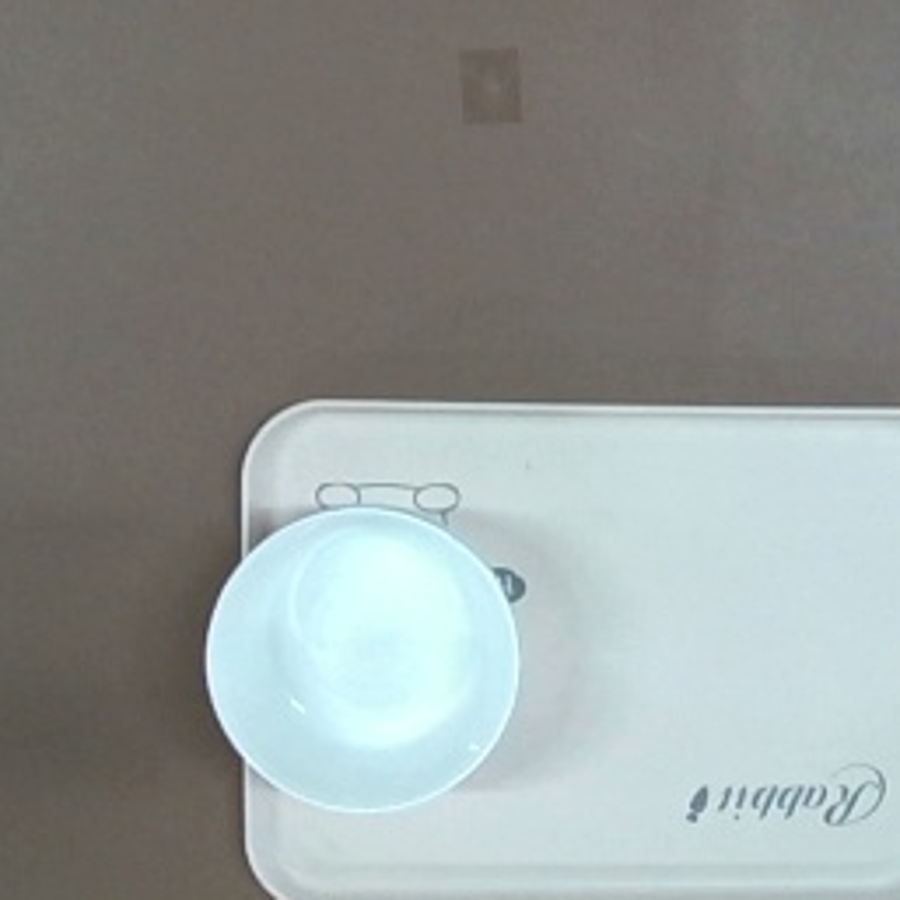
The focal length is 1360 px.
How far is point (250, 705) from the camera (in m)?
0.528
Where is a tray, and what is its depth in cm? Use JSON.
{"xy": [737, 579], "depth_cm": 57.6}
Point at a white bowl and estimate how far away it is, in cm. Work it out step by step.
Location: (365, 632)
Edge pixels: (208, 660), (516, 660)
Span in pixels = 516 - 208 = 308 px
Real span ≈ 11.8 cm
Distance = focal length · real span / span in pixels = 1360 · 11.8 / 308 = 52.1 cm
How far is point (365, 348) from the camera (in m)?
0.561
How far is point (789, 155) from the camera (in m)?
0.559
